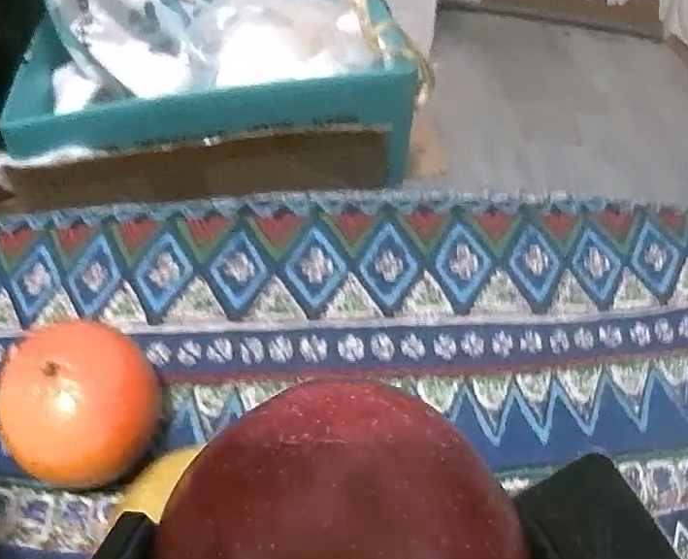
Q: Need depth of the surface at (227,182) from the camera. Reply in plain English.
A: Along the camera's viewing axis, the surface at (227,182) is 20.0 in out.
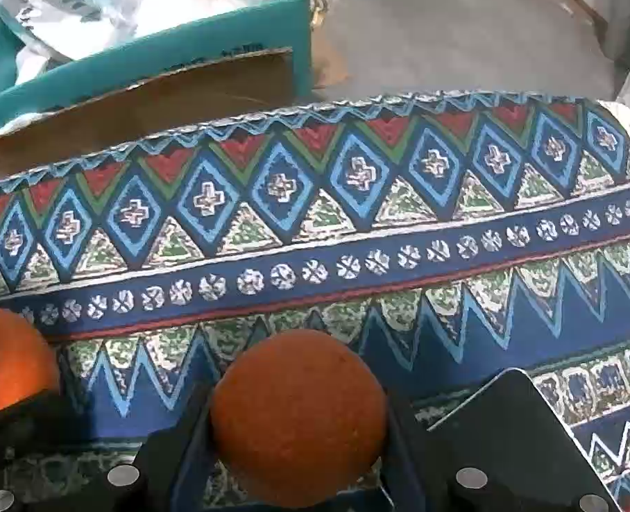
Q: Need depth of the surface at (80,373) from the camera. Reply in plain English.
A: Along the camera's viewing axis, the surface at (80,373) is 6.5 in out.
